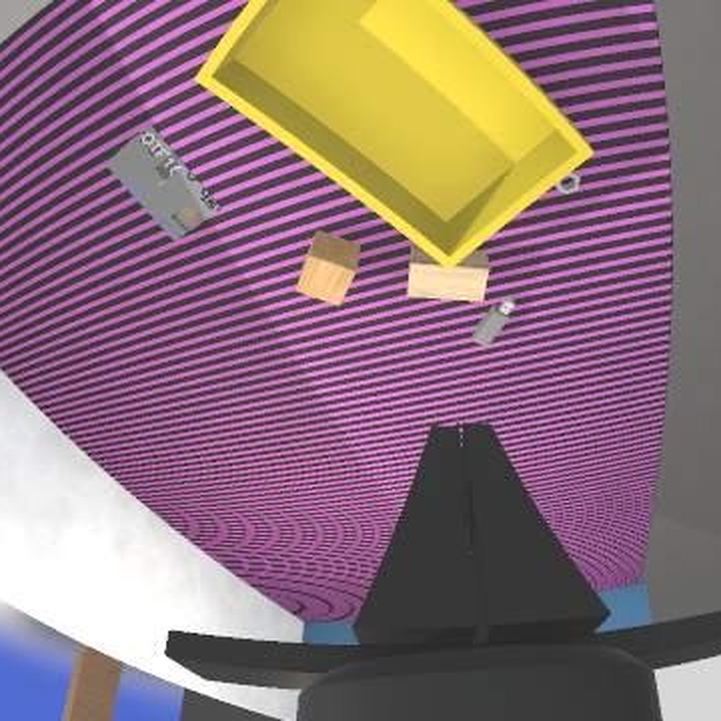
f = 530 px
The separation between the fingertips and the card measures 0.329 metres.
The gap between the jaw tips and the nut is about 0.276 metres.
The arm's lateral step to align the jaws with the tray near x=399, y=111 is 0.019 metres left.
